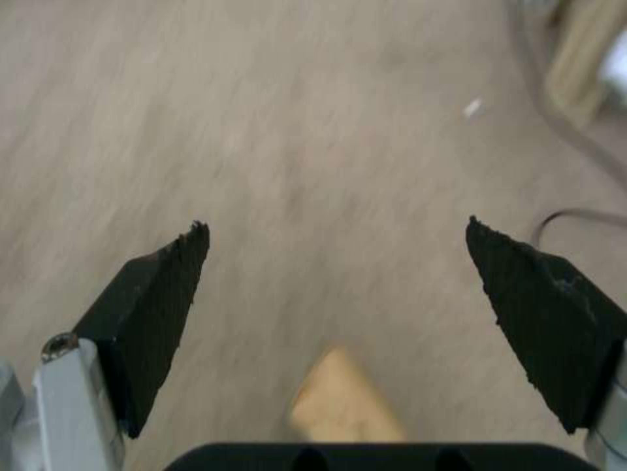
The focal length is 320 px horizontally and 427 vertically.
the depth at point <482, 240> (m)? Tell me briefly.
Somewhere near 0.116 metres.
